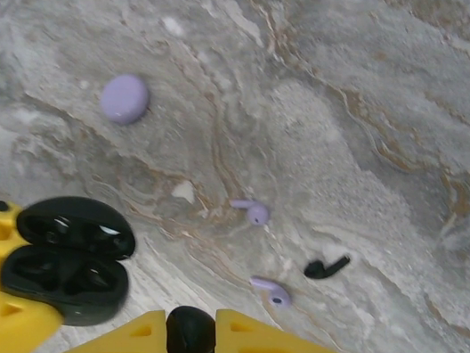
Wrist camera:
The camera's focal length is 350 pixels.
Left or right: which way does the pale lilac earbud at column 250, row 210 travel to reach the round lilac disc at column 124, row 99 in this shot?
left
When the small black earbud at column 188, row 344 is the comparison point, does the pale lilac earbud at column 250, row 210 sit farther from the camera or closer to it?
farther
From what you can see, is the round lilac disc at column 124, row 99 too wide to fit between fingers opened to 11 cm? Write 1 for yes and 0 for no.
0
